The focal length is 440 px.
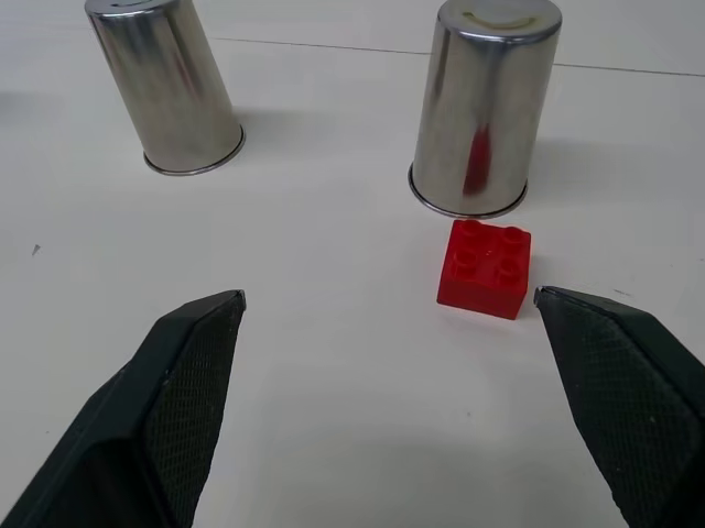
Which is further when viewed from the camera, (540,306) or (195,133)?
(195,133)

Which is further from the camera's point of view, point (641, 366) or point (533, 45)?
point (533, 45)

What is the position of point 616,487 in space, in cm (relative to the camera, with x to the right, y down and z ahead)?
(4.6, 3.8, 7.3)

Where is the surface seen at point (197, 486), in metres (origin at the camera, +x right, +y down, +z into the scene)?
(-0.025, 0.038, 0.073)

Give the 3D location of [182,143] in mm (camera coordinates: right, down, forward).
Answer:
(-91, -67, 242)

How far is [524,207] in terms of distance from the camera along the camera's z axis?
22.3cm

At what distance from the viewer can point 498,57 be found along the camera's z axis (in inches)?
6.74

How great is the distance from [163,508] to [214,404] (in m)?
0.022

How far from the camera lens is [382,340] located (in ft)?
0.567

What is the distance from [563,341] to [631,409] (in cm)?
2.4

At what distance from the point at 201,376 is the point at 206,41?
210mm

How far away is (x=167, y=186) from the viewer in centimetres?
25.0

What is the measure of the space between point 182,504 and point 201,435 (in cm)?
1.1

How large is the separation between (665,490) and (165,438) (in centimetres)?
7.2

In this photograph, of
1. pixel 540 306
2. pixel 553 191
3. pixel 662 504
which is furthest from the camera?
pixel 553 191

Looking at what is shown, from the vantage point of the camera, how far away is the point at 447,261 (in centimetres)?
17.5

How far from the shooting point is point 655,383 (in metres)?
0.063

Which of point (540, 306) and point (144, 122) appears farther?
point (144, 122)

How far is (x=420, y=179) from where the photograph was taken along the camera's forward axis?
23.1cm

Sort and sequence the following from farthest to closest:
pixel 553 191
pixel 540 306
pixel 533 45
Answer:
pixel 553 191, pixel 533 45, pixel 540 306

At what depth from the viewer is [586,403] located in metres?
0.082

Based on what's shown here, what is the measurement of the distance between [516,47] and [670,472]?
157mm

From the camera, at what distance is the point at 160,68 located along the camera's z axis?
215mm
